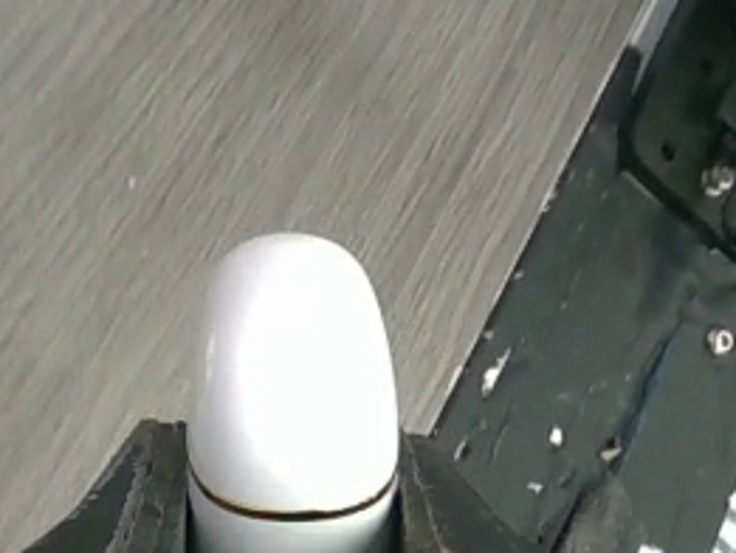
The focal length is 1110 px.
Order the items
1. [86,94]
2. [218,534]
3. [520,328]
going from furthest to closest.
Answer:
[520,328]
[86,94]
[218,534]

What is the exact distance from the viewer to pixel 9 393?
0.251 meters

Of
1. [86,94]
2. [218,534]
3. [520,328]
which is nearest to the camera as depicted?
[218,534]

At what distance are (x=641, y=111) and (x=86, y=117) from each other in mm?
183

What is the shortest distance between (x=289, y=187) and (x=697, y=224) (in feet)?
0.491

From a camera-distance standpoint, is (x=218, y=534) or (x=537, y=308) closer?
(x=218, y=534)

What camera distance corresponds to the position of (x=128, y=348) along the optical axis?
0.878ft

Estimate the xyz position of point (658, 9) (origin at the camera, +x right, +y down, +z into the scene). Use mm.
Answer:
(100, -92, 392)

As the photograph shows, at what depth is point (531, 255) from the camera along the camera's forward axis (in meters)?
0.340

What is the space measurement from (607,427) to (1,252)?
7.41 inches

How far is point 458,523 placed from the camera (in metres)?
0.103

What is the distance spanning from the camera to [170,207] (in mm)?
281

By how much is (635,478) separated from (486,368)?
62mm

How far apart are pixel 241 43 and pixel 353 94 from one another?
0.118ft

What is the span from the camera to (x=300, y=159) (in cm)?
30.4

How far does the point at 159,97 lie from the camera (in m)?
0.286

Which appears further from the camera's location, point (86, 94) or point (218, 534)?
point (86, 94)

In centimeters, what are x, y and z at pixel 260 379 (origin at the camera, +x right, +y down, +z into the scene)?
(-1.1, 1.1, 11.4)

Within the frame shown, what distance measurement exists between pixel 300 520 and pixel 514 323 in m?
0.227

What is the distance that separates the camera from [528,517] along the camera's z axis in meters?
0.319

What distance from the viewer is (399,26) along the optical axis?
1.084 ft

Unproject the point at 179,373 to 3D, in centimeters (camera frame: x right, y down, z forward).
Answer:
(-4.7, 2.4, 27.3)
